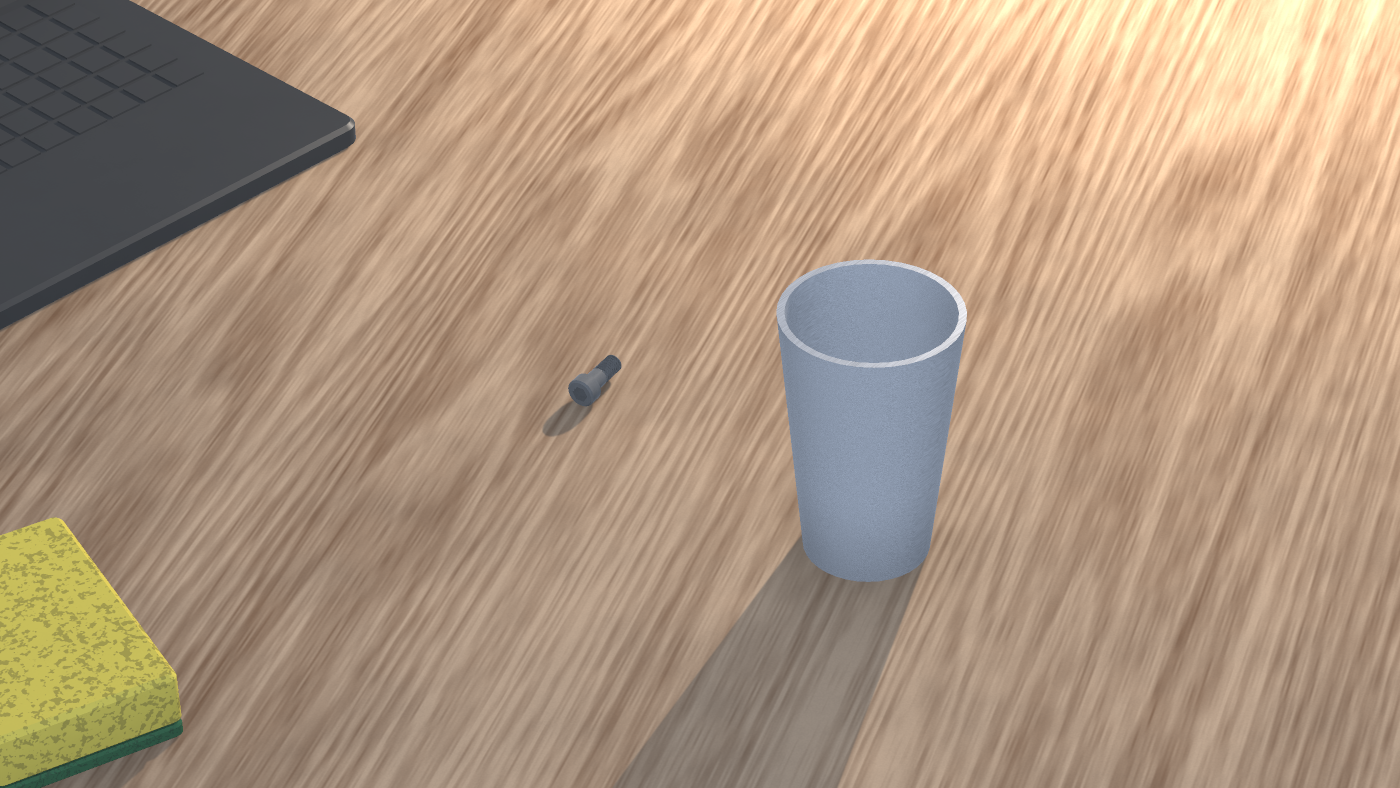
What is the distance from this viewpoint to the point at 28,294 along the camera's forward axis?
5.044 ft

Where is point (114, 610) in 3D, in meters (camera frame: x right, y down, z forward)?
(-0.216, 0.080, 1.337)

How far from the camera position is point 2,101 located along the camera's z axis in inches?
65.40

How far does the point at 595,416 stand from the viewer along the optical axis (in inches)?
58.31

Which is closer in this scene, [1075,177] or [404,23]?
[1075,177]

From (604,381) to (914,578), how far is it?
0.567 ft

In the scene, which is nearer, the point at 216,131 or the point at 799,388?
the point at 799,388

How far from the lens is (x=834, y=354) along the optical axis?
1392 mm

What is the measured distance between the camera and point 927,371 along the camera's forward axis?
1329 mm

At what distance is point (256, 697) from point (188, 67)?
440 mm

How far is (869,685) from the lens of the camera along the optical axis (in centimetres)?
134.3

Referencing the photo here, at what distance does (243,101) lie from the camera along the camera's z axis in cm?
166.1

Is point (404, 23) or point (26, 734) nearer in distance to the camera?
point (26, 734)

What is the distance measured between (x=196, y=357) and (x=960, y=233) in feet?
1.106

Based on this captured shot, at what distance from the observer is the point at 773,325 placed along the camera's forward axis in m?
1.533

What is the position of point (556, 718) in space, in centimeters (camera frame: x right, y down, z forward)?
(-5.3, 11.9, 132.9)

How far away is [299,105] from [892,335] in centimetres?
38.8
